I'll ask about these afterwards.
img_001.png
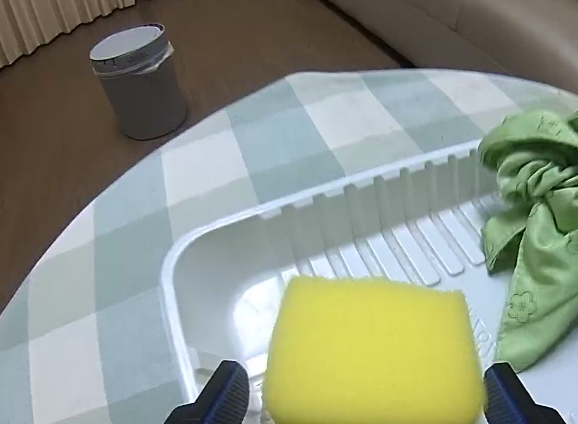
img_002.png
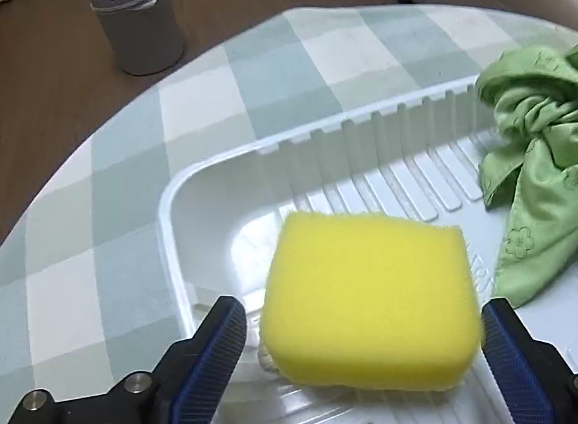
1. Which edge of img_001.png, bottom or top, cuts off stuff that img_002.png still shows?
bottom
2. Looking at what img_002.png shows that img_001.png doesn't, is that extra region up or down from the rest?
down
